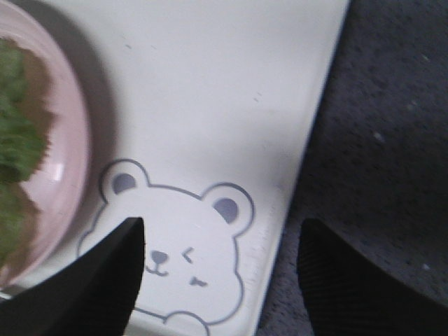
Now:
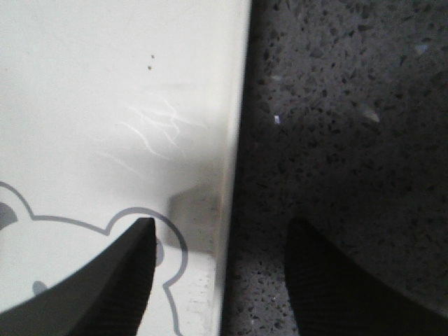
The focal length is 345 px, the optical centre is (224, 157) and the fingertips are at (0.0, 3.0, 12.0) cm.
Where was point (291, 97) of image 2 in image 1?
[337, 125]
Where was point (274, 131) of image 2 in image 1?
[323, 143]
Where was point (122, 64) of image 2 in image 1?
[239, 95]
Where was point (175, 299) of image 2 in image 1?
[239, 248]
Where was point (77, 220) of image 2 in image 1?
[181, 189]
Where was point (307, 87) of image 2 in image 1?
[347, 120]
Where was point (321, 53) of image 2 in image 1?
[357, 104]
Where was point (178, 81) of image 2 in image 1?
[272, 109]
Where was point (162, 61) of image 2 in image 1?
[265, 97]
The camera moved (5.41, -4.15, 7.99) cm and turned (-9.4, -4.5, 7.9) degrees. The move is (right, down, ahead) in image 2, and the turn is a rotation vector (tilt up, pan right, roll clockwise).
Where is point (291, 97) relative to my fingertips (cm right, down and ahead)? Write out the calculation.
Same point in image 1: (337, 125)
Lens distortion: small
With the camera's turn undone = (337, 125) rotated by (9.4, 4.5, -7.9) degrees = (362, 46)
Disparity in x = 362 - 291 = 71 px
Pixels from centre = 362 - 224 = 138 px
Depth = (focal length * move right - pixels from centre * move ahead) / disparity = (345 * 5.41 - 138 * 7.99) / 71 = (1866.45 - 1102.62) / 71 = 763.83 / 71 = 10.8 cm
Right of the camera = (x - centre x) * depth / focal length = (291 - 224) * 10.8 / 345 = 2.1 cm
Down from the camera = (y - centre y) * depth / focal length = (97 - 157) * 10.8 / 345 = -1.9 cm
From the fingertips = (right, down, depth) - fingertips = (2.1, -1.9, 10.8) - (0.0, 3.0, 12.0) = (2.1, -4.9, -1.2) cm
Between the fingers? no
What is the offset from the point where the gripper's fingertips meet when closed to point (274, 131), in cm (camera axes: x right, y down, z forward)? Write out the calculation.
Same point in image 1: (323, 143)
Lens distortion: small
With the camera's turn undone = (323, 143) rotated by (9.4, 4.5, -7.9) degrees = (349, 68)
Disparity in x = 349 - 274 = 75 px
Pixels from centre = 349 - 224 = 125 px
Depth = (focal length * move right - pixels from centre * move ahead) / disparity = (345 * 5.41 - 125 * 7.99) / 75 = (1866.45 - 998.75) / 75 = 867.7 / 75 = 11.6 cm
Right of the camera = (x - centre x) * depth / focal length = (274 - 224) * 11.6 / 345 = 1.7 cm
Down from the camera = (y - centre y) * depth / focal length = (131 - 157) * 11.6 / 345 = -0.9 cm
From the fingertips = (right, down, depth) - fingertips = (1.7, -0.9, 11.6) - (0.0, 3.0, 12.0) = (1.7, -3.9, -0.4) cm
Between the fingers? no
